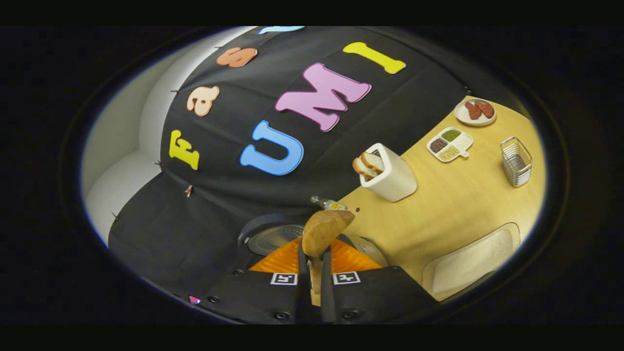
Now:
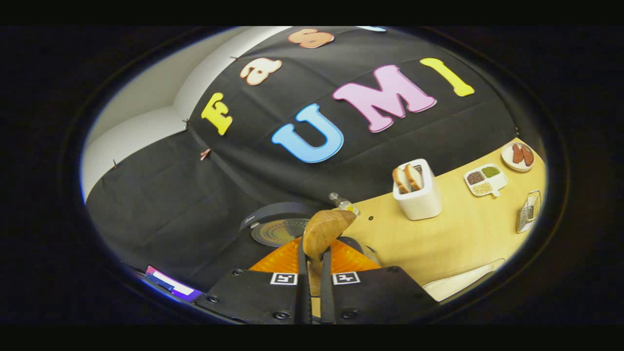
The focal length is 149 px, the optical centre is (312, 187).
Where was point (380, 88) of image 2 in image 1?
[314, 89]
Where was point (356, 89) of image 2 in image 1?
[294, 96]
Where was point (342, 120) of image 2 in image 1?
[293, 129]
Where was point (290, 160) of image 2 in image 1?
[264, 177]
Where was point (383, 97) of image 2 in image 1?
[320, 97]
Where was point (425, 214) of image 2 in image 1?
[403, 193]
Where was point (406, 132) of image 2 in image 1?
[356, 122]
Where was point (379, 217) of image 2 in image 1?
[365, 206]
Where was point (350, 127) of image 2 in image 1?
[303, 133]
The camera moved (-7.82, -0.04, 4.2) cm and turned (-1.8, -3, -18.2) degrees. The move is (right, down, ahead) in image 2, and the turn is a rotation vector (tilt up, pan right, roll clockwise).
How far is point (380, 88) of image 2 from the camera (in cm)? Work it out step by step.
In image 1: (314, 89)
Lens distortion: too large to triangulate
Estimated depth ≈ 39.3 cm
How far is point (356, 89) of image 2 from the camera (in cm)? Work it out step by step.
In image 1: (294, 96)
Lens distortion: too large to triangulate
Estimated depth ≈ 43.3 cm
